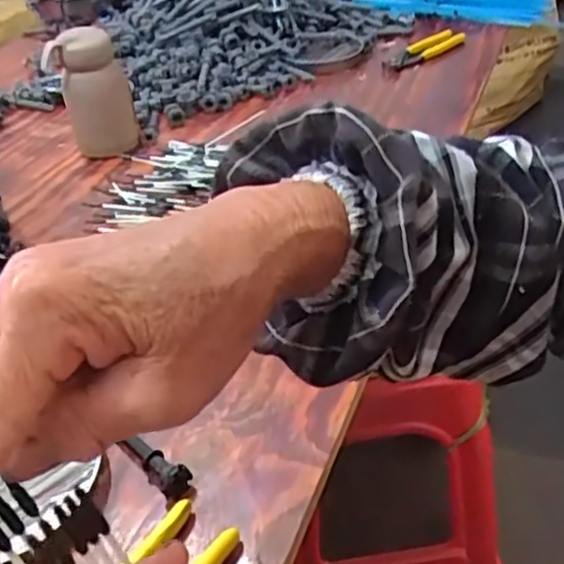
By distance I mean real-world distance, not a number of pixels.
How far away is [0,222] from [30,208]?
56 millimetres

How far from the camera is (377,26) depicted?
1.034 m

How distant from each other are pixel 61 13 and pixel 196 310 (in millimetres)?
1231

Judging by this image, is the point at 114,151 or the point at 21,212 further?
the point at 114,151

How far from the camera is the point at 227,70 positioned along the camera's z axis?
3.011 ft

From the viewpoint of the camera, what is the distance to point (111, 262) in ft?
0.666

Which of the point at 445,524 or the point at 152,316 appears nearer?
the point at 152,316

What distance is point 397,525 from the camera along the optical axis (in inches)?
41.11

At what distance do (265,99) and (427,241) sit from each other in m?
0.708

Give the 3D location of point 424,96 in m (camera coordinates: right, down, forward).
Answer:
(0.188, -0.244, 0.873)

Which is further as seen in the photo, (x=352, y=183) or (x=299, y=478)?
(x=299, y=478)

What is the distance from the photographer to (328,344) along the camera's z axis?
0.285 meters

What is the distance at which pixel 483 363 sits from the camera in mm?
343

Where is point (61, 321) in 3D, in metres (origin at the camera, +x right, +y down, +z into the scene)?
(-0.063, 0.011, 0.190)

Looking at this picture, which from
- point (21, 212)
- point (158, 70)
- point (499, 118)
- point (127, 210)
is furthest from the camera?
point (499, 118)

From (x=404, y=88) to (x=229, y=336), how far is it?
765 mm

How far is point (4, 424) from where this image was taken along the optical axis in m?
0.191

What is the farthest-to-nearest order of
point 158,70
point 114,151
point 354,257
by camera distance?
1. point 158,70
2. point 114,151
3. point 354,257

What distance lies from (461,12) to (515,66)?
1.084 m

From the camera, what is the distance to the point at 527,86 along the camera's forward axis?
2171mm

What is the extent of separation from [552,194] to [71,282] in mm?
212

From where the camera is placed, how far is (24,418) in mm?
192

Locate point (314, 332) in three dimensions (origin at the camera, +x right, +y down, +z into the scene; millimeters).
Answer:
(14, 22, 282)
